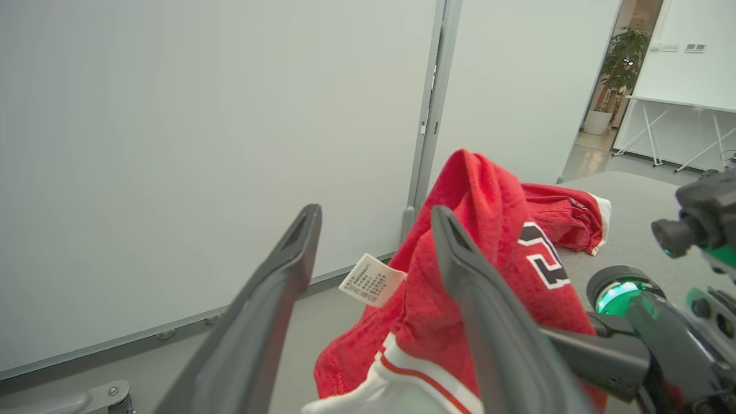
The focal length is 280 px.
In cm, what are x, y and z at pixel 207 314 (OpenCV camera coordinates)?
(-36.5, 26.4, 62.9)

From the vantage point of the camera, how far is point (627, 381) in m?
0.115

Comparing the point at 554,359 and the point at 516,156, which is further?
the point at 516,156

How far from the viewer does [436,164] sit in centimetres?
86.4

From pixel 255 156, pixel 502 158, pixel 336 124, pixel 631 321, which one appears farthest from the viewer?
pixel 502 158

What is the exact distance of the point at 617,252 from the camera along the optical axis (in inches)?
18.47

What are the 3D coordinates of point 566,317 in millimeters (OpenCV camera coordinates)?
(96, 58, 134)

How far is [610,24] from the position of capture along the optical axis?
1106 millimetres

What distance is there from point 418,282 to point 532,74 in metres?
1.091

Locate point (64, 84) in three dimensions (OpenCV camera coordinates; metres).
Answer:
(-0.430, -0.161, 0.370)

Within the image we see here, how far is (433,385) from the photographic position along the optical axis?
12.6cm

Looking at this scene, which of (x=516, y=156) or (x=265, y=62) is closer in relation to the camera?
(x=265, y=62)

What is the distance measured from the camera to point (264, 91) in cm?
52.7

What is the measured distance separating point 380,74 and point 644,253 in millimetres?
618

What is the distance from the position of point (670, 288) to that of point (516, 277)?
458 mm

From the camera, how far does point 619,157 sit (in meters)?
3.424

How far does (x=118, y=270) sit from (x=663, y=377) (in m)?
0.702

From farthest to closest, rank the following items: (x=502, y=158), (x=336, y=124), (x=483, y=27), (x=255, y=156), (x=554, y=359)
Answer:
(x=502, y=158) → (x=483, y=27) → (x=336, y=124) → (x=255, y=156) → (x=554, y=359)

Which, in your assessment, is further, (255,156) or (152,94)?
(255,156)

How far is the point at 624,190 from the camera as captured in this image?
2.547 ft

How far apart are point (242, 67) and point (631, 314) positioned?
582mm

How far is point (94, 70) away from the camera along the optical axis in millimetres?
383

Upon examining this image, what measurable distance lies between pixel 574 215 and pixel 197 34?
67.8 cm
